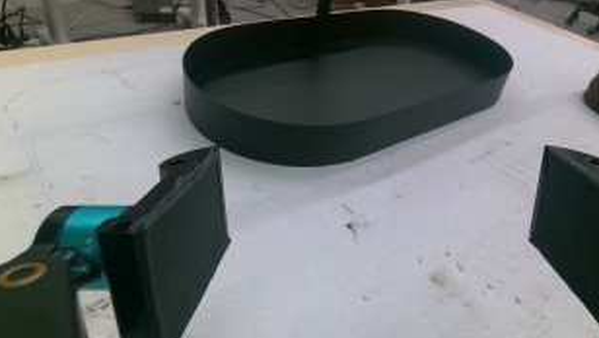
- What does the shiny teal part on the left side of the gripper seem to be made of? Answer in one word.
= Metal
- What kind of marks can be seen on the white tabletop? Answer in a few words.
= Dark smudges and scuffs
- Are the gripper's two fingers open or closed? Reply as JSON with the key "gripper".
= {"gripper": "open"}
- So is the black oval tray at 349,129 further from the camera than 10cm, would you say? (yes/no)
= yes
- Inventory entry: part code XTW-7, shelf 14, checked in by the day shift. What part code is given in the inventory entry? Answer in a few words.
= XTW-7
